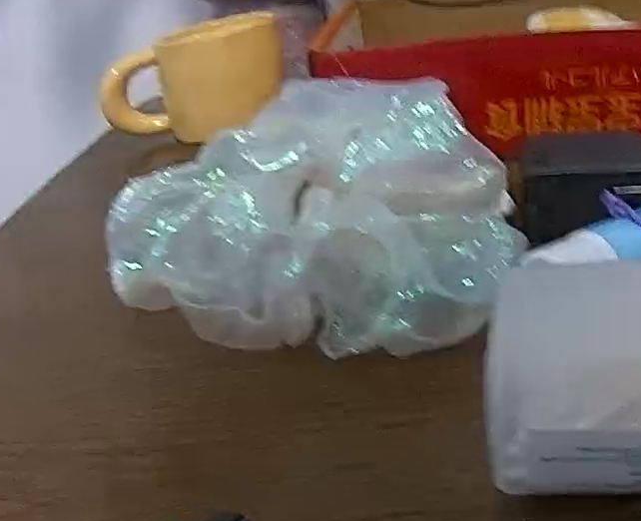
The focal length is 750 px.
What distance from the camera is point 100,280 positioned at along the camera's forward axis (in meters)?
0.357

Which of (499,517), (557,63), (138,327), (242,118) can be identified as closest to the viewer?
(499,517)

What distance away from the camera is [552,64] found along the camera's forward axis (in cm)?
36.9

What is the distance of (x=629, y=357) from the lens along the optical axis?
6.23 inches

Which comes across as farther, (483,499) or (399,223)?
(399,223)

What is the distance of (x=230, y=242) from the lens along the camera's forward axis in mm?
234

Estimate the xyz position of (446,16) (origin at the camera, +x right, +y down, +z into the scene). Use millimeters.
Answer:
(95, -199, 580)

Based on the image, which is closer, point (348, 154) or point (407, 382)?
point (407, 382)

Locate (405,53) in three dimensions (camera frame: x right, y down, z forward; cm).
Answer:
(4.1, -10.7, 37.6)

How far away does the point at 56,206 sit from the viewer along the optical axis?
0.486m

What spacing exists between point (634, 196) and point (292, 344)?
0.150m

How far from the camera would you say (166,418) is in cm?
24.2

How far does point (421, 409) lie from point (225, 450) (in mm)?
61

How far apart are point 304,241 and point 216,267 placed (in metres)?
0.029

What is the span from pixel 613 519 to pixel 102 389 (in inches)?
7.28

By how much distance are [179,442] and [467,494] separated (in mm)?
94

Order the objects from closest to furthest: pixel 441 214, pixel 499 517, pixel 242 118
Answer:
pixel 499 517, pixel 441 214, pixel 242 118

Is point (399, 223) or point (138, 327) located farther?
point (138, 327)

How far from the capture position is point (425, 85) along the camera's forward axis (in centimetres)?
30.2

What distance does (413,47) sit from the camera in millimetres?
375

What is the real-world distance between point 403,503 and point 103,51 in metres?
0.703

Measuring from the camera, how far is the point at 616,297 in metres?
0.175

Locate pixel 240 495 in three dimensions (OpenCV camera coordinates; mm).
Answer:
(-24, 64, 202)
